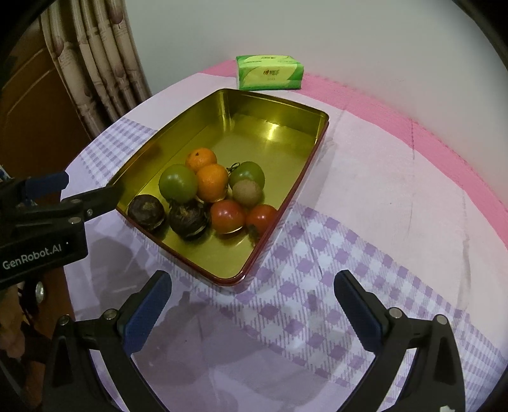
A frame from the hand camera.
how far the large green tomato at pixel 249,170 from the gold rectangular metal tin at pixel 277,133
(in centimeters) around 11.0 centimeters
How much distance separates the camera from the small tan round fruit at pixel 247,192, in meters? around 0.167 meters
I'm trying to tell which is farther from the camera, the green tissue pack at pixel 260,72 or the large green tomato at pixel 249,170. the green tissue pack
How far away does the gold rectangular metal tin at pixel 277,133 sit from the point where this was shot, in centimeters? around 26.0 centimeters
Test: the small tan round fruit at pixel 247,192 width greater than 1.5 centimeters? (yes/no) yes
